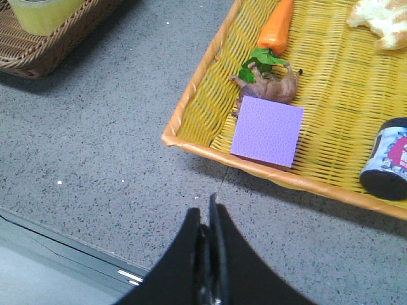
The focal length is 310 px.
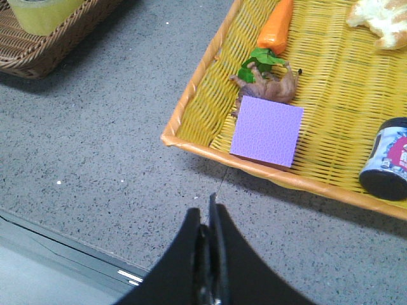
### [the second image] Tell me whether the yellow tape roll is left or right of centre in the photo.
Left.

